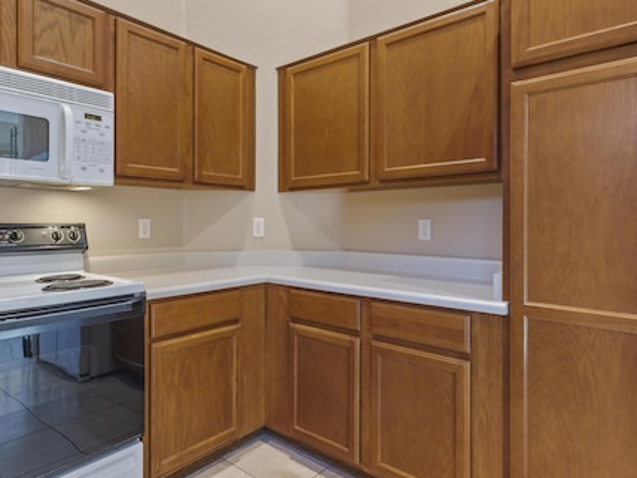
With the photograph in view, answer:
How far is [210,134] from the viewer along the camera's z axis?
2358mm

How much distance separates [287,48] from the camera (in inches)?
108

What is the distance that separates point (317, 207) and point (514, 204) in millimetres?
1426

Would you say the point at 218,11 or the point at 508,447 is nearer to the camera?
the point at 508,447

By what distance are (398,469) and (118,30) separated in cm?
238

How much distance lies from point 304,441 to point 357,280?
0.87 m

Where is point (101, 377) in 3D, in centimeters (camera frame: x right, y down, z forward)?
(-84, 53, 156)

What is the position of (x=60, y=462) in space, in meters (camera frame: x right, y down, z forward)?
(-0.93, 0.80, 1.45)

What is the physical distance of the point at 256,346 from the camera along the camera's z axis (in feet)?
7.31

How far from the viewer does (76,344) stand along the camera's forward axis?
149cm

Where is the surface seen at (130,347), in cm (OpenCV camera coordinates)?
(-77, 44, 165)

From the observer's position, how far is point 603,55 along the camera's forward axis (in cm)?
136

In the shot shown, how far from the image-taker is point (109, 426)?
1.58m

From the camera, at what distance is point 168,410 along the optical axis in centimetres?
184

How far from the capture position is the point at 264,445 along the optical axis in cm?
230

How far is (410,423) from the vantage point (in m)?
1.81

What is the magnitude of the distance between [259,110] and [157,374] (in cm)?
171

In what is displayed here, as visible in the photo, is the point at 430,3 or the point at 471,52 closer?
the point at 471,52

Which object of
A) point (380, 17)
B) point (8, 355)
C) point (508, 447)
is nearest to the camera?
point (8, 355)

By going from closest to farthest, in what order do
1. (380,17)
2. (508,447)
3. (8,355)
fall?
1. (8,355)
2. (508,447)
3. (380,17)

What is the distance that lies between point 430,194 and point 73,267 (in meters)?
1.94

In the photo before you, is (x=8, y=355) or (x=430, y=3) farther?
(x=430, y=3)

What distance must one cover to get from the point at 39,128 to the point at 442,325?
183 cm
